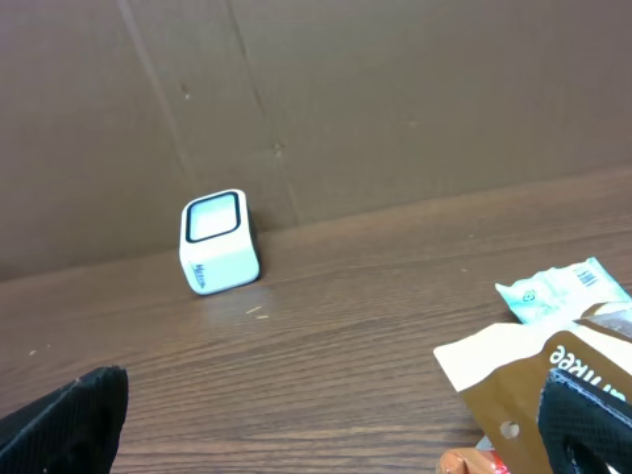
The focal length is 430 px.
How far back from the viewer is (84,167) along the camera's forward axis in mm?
686

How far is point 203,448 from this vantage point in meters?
0.328

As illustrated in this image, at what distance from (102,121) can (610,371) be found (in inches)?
27.02

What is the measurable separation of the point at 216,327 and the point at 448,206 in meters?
0.343

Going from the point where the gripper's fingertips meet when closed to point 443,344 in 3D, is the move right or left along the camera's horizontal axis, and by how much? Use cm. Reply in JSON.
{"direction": "right", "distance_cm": 10.4}

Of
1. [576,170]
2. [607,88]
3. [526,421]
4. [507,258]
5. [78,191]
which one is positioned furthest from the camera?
[78,191]

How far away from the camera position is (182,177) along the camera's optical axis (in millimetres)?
668

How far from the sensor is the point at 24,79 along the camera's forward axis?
634 mm

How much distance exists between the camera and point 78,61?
0.609m

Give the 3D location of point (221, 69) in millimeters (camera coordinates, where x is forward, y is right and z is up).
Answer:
(584, -128, 229)

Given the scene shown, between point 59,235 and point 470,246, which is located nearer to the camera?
point 470,246

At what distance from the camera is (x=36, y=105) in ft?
2.133

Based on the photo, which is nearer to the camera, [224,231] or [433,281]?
[433,281]

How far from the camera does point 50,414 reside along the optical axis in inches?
2.86

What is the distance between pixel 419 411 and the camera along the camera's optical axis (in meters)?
0.303

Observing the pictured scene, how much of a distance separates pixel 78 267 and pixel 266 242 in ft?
1.210

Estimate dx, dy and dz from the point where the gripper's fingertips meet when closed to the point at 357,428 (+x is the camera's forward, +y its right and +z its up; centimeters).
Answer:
(21.0, 2.7, -10.3)

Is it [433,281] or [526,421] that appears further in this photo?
[433,281]

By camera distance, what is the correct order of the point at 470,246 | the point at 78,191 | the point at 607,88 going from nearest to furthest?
the point at 470,246, the point at 607,88, the point at 78,191

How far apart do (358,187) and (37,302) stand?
525mm

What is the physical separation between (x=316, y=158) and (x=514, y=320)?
366 mm

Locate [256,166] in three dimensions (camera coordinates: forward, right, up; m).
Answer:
(0.643, -0.089, 0.105)

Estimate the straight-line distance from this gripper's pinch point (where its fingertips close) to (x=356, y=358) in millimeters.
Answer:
286

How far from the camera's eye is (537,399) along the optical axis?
0.190m

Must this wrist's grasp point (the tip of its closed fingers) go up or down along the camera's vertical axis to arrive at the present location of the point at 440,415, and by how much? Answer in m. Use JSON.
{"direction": "down", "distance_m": 0.090}

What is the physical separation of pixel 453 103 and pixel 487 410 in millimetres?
455

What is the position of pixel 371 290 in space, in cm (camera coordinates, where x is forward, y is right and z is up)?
(45.4, 6.0, -5.7)
